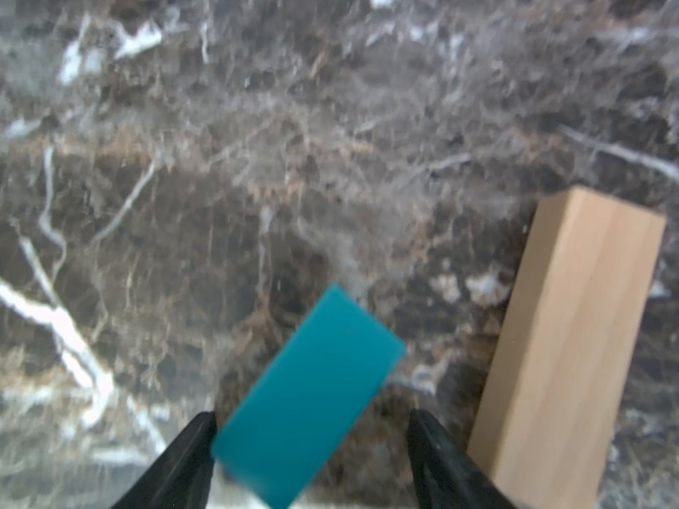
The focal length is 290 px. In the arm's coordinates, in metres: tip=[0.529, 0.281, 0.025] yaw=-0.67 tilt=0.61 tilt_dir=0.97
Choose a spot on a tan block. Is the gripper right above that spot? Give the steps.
Tan block: pixel (566, 344)
Going straight down, the gripper lands at: (309, 420)
Offset right in the picture ≈ 0.078 m
Offset up in the picture ≈ 0.027 m
Picture right, in the arm's axes = (cos(yaw), sin(yaw)) = (cos(-0.67), sin(-0.67)) = (0.784, -0.621)
Picture up, in the arm's axes = (-sin(yaw), cos(yaw)) = (0.621, 0.784)
Move = offset right × picture right + offset up × picture up = 0.078 × (0.784, -0.621) + 0.027 × (0.621, 0.784) = (0.078, -0.027) m
Goal = tip + move = (0.529, 0.281) + (0.078, -0.027) = (0.607, 0.254) m
Distance to move = √(0.078² + (-0.027)²) = 0.083 m
Lined up (within 0.02 m)? 0.083 ≥ 0.02, so no
